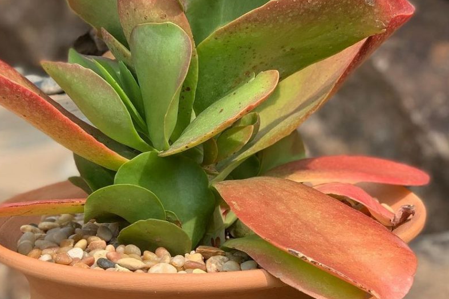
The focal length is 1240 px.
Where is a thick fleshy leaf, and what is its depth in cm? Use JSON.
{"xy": [324, 234], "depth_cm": 70.9}
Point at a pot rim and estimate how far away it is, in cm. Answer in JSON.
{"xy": [158, 282], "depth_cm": 69.4}
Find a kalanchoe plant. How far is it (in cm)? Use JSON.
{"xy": [215, 60], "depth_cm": 76.5}
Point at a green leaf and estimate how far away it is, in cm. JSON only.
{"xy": [288, 36], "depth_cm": 73.8}
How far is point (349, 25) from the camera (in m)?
0.728
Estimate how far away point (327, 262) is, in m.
0.676
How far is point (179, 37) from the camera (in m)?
0.728
